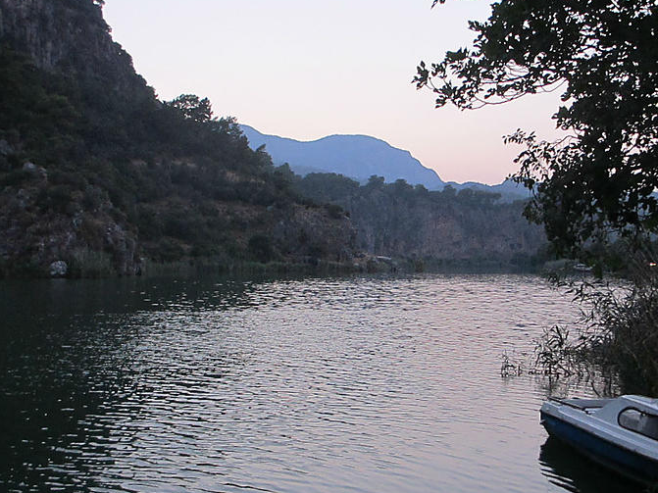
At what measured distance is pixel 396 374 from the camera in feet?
80.8

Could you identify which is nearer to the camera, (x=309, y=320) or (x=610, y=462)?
(x=610, y=462)

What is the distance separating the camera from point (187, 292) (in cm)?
5611

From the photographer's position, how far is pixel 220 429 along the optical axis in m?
16.9

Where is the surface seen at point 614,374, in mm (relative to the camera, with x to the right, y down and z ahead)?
(9348, 4207, 22948)

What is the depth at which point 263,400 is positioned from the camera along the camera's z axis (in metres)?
20.2

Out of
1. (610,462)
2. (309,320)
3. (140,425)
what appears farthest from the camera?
(309,320)

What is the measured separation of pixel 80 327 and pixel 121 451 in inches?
772

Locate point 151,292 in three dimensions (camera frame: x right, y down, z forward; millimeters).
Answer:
(-13641, 3540, 54267)

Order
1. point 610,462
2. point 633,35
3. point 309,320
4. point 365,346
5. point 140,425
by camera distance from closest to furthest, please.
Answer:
1. point 633,35
2. point 610,462
3. point 140,425
4. point 365,346
5. point 309,320

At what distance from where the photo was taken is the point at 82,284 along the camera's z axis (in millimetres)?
58918

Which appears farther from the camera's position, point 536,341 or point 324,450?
point 536,341

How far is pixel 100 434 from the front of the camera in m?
16.1

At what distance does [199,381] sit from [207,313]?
1981cm

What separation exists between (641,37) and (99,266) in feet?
211

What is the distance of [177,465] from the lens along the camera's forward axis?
14.1 meters

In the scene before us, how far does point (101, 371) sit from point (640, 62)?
19.3 metres

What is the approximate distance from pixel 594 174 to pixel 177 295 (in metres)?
44.5

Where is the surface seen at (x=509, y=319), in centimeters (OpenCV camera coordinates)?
(1118, 449, 4345)

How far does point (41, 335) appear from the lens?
3030 centimetres

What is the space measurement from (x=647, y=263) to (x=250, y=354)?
15.3m

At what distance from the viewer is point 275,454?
1500 cm

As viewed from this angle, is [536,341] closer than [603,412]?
No
